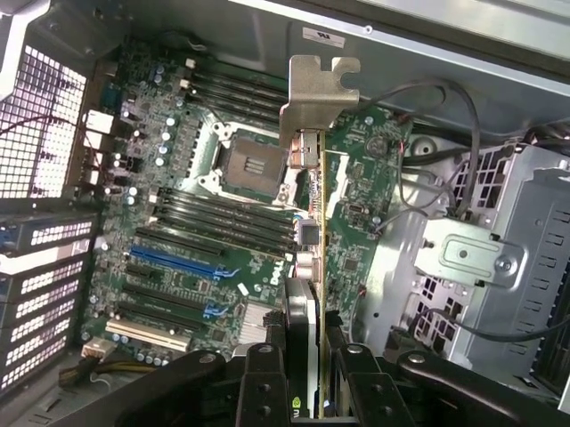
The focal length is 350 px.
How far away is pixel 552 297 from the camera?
0.286 meters

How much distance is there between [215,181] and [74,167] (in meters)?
0.132

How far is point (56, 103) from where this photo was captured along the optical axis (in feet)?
0.932

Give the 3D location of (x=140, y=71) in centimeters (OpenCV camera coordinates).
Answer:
(-14.5, -14.8, 35.1)

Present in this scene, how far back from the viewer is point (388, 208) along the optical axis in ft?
1.185

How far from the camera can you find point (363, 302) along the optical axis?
38.2cm

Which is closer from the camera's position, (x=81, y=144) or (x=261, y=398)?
(x=261, y=398)

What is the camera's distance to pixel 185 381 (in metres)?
0.090

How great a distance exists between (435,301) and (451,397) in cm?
27.6

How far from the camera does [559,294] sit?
0.289m

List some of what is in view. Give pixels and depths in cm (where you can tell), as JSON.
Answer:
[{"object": "CPU socket", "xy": [248, 165], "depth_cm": 35.5}, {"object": "gpu", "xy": [311, 267]}, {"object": "drive cage", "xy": [499, 257], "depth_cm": 28.4}]

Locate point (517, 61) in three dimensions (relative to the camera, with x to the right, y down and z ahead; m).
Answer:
(0.139, -0.093, 0.206)

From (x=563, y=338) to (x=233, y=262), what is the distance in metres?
0.297

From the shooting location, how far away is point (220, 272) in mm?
356

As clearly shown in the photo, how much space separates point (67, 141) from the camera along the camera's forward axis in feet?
1.020

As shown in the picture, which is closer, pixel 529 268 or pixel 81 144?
pixel 529 268

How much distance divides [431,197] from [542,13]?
22.0 centimetres

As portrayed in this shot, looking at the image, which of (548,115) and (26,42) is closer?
(26,42)
